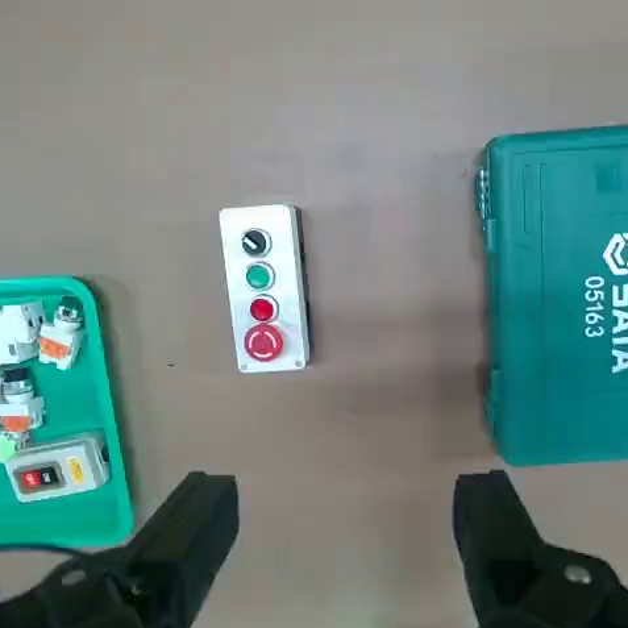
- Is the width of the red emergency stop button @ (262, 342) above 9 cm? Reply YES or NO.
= NO
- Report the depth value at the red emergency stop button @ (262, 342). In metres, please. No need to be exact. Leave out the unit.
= 0.51
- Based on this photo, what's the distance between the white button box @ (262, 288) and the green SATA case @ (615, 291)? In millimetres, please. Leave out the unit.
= 353
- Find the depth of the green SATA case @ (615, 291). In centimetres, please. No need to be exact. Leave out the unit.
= 51
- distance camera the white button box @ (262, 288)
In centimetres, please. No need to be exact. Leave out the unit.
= 51
